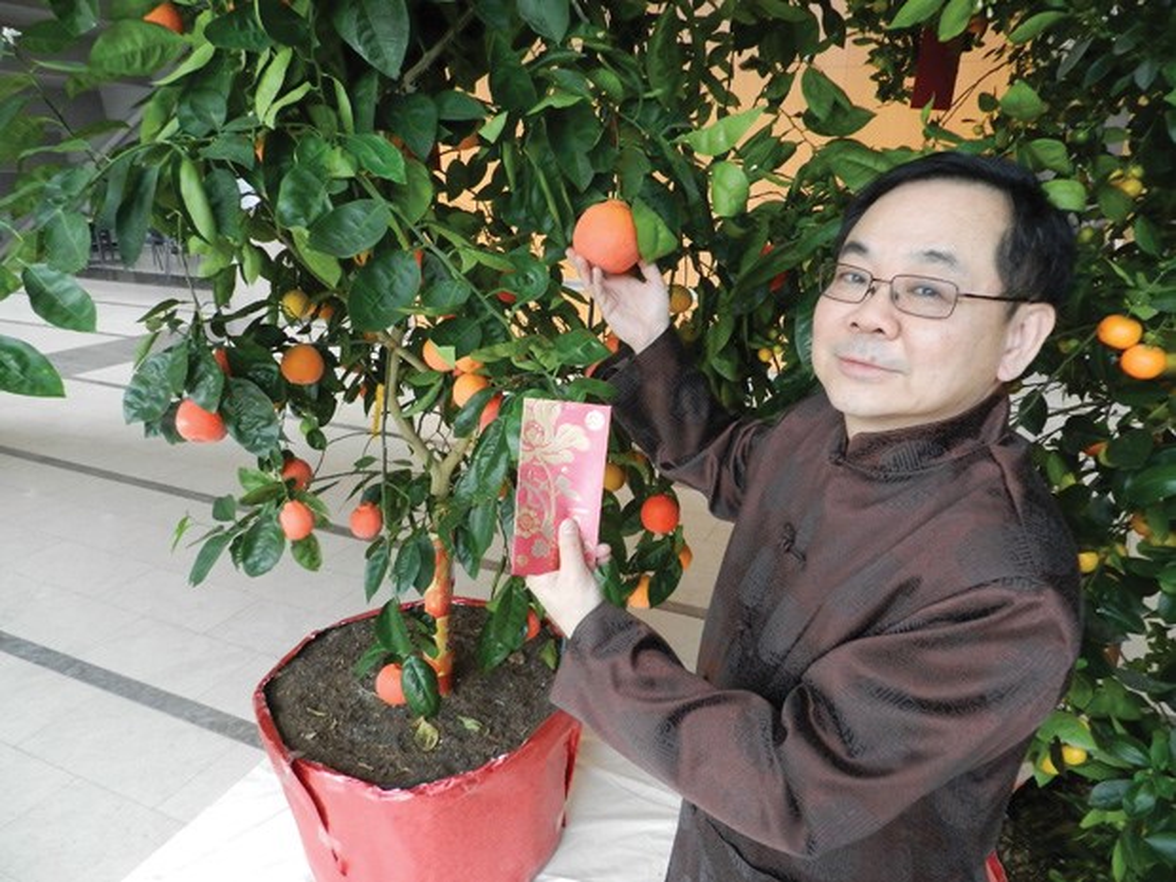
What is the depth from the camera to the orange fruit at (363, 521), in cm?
125.9
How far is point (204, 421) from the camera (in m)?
0.958
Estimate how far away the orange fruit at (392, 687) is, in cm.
127.7
